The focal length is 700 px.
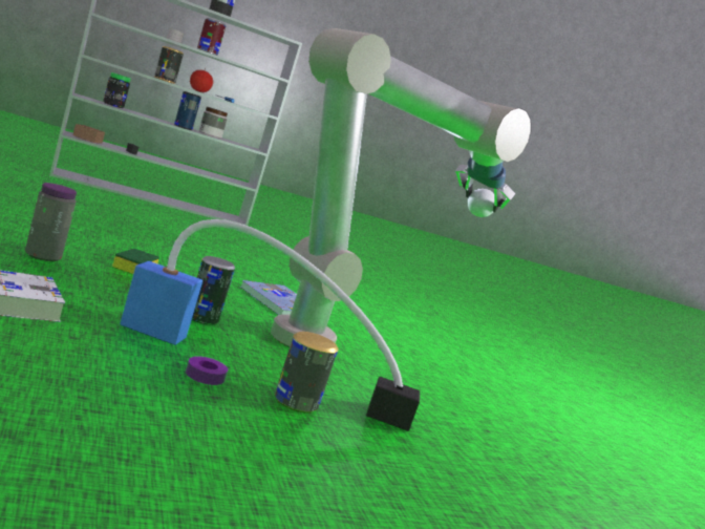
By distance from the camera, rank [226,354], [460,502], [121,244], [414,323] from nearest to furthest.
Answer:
[460,502] < [226,354] < [121,244] < [414,323]

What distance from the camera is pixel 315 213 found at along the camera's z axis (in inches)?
52.97

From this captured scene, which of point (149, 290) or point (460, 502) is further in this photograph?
point (149, 290)

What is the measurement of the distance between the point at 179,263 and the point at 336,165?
0.614m

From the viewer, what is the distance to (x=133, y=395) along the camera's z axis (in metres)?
0.956

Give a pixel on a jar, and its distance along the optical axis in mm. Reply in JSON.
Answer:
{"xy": [50, 223], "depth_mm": 1376}

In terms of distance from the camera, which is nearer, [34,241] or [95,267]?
[34,241]

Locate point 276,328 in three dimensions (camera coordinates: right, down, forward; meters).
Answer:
(-0.152, 0.127, 1.393)

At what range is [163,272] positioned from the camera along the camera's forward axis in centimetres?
118.1

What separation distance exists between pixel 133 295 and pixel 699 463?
1222mm

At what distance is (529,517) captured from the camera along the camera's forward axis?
0.997 metres

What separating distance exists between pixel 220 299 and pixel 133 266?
0.283 metres

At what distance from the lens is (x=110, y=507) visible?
27.55 inches

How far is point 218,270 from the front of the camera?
131.9 centimetres

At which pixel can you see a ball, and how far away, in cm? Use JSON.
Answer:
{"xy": [481, 203], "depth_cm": 163.3}

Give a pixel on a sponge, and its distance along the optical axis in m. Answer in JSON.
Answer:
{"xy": [132, 259], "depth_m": 1.504}

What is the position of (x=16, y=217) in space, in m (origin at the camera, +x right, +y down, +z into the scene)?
(-0.805, -0.112, 1.646)

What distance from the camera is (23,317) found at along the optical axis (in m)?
1.086

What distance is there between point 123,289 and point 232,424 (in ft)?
1.772

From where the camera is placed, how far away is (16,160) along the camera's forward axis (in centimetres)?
236.7
